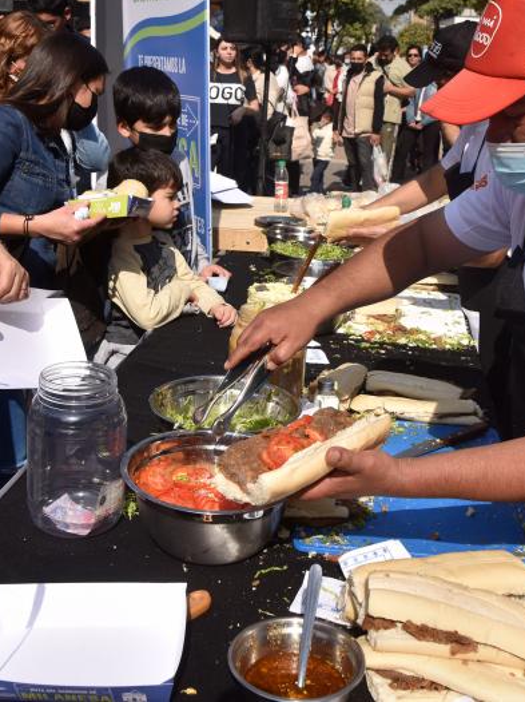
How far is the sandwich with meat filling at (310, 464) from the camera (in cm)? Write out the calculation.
Opposite edges: (213, 487), (393, 420)
True span: about 42.8 cm
Span in pixels = sqrt((393 - 213)^2 + (487 - 420)^2) = 192 px
Focal length: about 840 px
Distance from the camera = focal length * true span / span in pixels = 840 * 42.8 / 192 = 187.2 cm
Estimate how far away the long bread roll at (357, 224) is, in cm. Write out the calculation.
Opposite edges: (325, 227), (400, 217)
True span: about 37.4 cm
Span in pixels = sqrt((400 - 325)^2 + (227 - 217)^2) = 76 px
Distance from the camera = focal length * true span / span in pixels = 840 * 37.4 / 76 = 413.4 cm
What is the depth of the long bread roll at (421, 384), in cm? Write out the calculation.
Opposite edges: (365, 380), (464, 394)
True span: about 32.9 cm
Span in pixels = sqrt((464 - 365)^2 + (394 - 380)^2) = 100 px
Distance from the camera = focal length * true span / span in pixels = 840 * 32.9 / 100 = 276.4 cm
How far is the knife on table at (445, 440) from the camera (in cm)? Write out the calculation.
Opposite edges: (396, 457), (489, 424)
True span: about 28.9 cm
Span in pixels = sqrt((489 - 396)^2 + (457 - 424)^2) = 99 px
Distance from the camera = focal length * true span / span in pixels = 840 * 28.9 / 99 = 245.2 cm
